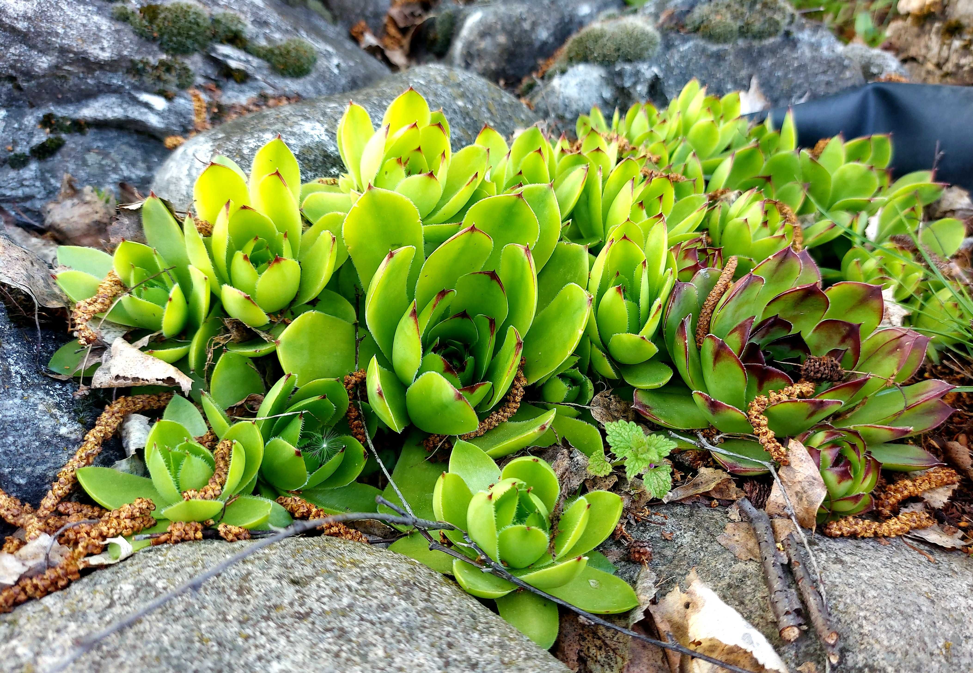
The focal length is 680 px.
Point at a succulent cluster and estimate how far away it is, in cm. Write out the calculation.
Location: (520, 327)
Opposite edges: (57, 361), (943, 286)
Span in the image = sqrt((943 - 57)**2 + (361 - 286)**2) = 889 px
Real span ~ 36.7 cm
Distance = focal length * real span / span in the image = 680 * 36.7 / 889 = 28.1 cm
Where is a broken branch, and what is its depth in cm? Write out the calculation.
Location: (775, 574)
Opposite edges: (745, 498), (796, 639)
Span in the image = sqrt((796 - 745)**2 + (639 - 498)**2) = 150 px
Real span ~ 5.3 cm
Distance = focal length * real span / span in the image = 680 * 5.3 / 150 = 24.0 cm
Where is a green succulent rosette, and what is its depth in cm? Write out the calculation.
Location: (526, 540)
Opposite edges: (441, 474), (626, 610)
Span in the image = sqrt((626 - 441)**2 + (610 - 474)**2) = 230 px
Real span ~ 7.9 cm
Distance = focal length * real span / span in the image = 680 * 7.9 / 230 = 23.4 cm
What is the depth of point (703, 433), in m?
0.29
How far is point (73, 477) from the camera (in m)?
0.24
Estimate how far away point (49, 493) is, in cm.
23.7
